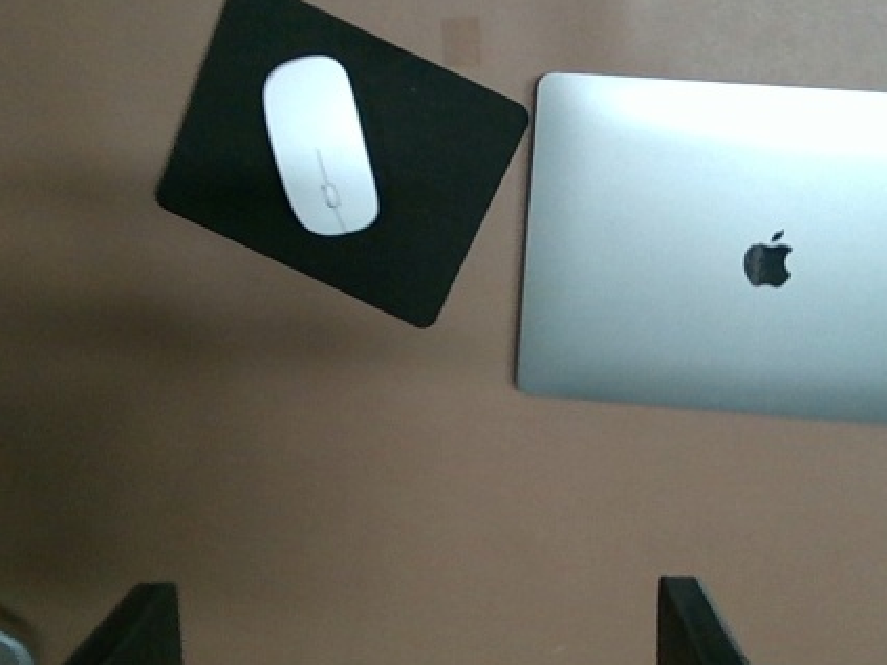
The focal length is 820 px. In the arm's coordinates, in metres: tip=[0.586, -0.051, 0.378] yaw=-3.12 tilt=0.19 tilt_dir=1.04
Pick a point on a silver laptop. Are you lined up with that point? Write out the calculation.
Silver laptop: at (749, 248)
Where the gripper would land: (515, 243)
Offset right in the picture ≈ 0.148 m
Offset up in the picture ≈ -0.002 m
Picture right, in the arm's axes = (cos(yaw), sin(yaw)) = (cos(-3.12), sin(-3.12)) = (-1.000, -0.022)
Picture up, in the arm's axes = (-sin(yaw), cos(yaw)) = (0.022, -1.000)
Move = offset right × picture right + offset up × picture up = 0.148 × (-1.000, -0.022) + (-0.002) × (0.022, -1.000) = (-0.148, -0.001) m
Target = tip + move = (0.586, -0.051) + (-0.148, -0.001) = (0.438, -0.052) m
Length of the move = √((-0.148)² + (-0.001)²) = 0.148 m
Lined up (within 0.02 m)? 0.148 ≥ 0.02, so no
